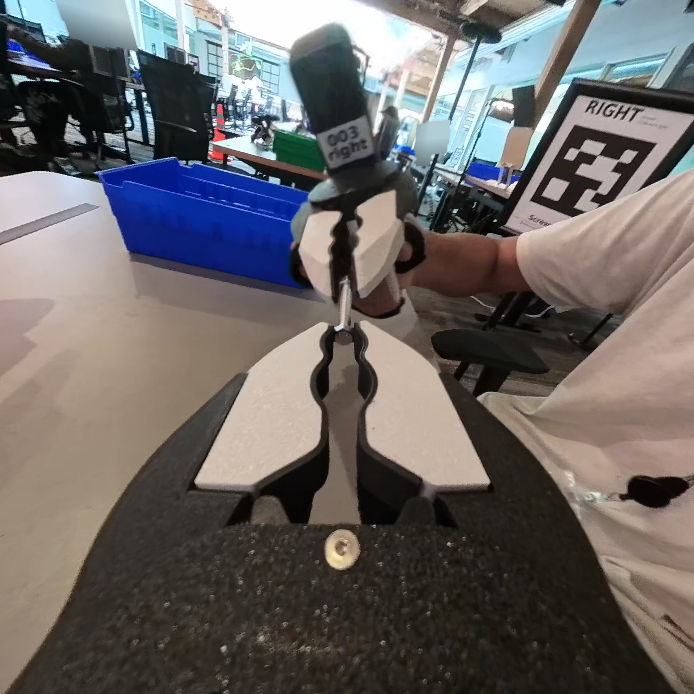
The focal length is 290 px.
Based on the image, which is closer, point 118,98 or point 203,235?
point 203,235

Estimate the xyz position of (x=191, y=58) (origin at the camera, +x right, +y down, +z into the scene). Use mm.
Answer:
(-1984, -3685, 3713)

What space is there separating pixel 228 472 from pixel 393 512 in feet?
0.649

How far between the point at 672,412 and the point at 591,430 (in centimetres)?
8.6

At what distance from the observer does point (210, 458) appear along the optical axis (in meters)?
0.068

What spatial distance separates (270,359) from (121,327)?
0.300 metres

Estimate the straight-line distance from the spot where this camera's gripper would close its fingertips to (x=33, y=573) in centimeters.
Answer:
21.1

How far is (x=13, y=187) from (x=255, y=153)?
1.281m

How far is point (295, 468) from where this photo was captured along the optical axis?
0.218ft

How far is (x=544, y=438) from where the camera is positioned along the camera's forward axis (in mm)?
417

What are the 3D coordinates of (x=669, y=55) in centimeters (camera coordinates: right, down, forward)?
(337.1, -305.0, 304.3)

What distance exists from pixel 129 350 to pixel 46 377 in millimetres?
61

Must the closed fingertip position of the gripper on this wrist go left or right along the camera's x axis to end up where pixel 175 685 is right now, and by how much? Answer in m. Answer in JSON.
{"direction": "left", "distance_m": 0.020}

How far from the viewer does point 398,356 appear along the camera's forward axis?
0.102m

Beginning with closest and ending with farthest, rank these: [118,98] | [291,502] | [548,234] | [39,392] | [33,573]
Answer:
[291,502], [33,573], [39,392], [548,234], [118,98]

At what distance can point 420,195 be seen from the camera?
3.599 m

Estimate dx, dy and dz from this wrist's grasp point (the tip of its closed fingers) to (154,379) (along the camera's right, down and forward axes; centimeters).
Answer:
(-17.6, 3.9, 12.5)

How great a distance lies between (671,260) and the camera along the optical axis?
1.050 ft

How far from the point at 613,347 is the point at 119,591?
480 mm

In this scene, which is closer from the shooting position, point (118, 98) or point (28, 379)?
point (28, 379)

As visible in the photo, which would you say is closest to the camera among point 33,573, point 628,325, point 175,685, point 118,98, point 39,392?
point 175,685

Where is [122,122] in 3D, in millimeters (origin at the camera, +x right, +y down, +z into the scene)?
(-2016, -2016, 2613)

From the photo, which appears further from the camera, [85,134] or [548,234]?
[85,134]

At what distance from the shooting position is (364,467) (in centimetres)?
7.3

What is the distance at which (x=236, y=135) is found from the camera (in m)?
2.101

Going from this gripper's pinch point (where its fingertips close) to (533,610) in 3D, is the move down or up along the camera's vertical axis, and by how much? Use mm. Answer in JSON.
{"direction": "down", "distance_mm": 48}

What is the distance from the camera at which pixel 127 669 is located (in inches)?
1.48
